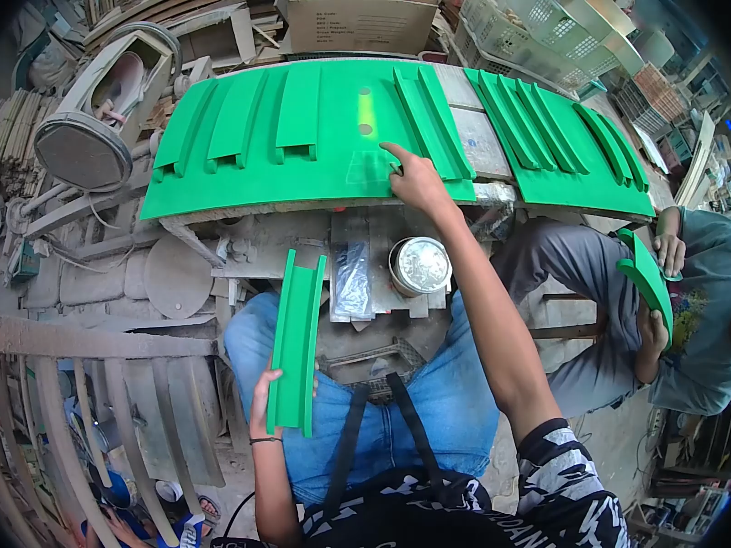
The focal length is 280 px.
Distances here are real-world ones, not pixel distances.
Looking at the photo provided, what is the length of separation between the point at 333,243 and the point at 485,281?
0.485 m

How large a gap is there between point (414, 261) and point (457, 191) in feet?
0.717

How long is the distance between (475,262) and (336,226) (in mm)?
504

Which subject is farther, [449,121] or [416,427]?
[449,121]

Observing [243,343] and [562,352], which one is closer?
[243,343]

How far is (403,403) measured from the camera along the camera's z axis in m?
0.449

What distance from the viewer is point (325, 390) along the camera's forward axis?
17.61 inches

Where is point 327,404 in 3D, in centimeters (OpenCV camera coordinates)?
(-6.3, 21.9, 43.4)

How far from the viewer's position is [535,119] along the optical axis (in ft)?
1.626

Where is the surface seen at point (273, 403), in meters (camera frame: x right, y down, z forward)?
(-0.132, 0.186, 0.361)

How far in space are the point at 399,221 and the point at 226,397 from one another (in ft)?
2.582

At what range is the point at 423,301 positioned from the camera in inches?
28.42

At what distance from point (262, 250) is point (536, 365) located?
666 millimetres

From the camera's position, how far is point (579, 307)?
106.0 cm

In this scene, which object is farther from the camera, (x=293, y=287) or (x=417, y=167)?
(x=293, y=287)

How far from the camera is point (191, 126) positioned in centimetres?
41.6

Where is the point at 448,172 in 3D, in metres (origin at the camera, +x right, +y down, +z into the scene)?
(0.135, -0.165, 0.424)

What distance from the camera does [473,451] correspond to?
0.394m

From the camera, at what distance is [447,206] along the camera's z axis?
12.78 inches

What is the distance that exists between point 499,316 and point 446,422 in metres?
0.248

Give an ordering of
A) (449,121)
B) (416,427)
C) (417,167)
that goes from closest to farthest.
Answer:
(417,167) → (416,427) → (449,121)

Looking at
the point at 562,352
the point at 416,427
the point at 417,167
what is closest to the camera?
the point at 417,167

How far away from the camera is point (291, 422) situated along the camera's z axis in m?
0.376
